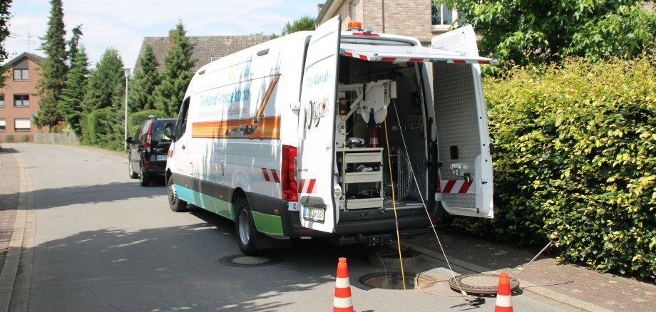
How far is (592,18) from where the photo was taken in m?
11.5

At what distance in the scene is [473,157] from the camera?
7008mm

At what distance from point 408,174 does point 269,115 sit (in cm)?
199

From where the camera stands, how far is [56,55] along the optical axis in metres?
68.2

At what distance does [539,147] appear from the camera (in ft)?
23.7

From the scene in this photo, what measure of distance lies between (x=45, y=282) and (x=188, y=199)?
3884mm

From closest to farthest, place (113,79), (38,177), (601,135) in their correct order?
(601,135), (38,177), (113,79)

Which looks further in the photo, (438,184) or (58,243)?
(58,243)

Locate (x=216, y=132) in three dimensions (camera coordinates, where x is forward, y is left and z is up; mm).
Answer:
(8969, 1680, 349)

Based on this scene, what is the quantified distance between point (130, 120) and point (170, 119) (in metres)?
19.9

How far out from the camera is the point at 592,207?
6.52 meters

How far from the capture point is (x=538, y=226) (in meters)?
7.37

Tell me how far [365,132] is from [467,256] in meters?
2.11

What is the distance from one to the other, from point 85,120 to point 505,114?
162ft

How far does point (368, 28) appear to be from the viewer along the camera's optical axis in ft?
23.3

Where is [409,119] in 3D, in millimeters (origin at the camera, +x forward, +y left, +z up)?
(7828, -1073, 483)

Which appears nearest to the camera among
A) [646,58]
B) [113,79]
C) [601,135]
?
[601,135]

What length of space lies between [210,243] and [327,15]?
1935 cm

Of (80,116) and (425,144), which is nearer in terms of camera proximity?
(425,144)

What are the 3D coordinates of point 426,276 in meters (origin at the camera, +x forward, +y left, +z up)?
(6.91, -1.14, -1.39)

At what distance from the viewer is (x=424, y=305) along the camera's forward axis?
5.79m

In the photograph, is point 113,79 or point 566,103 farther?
point 113,79

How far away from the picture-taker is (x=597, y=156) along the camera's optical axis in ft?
20.8
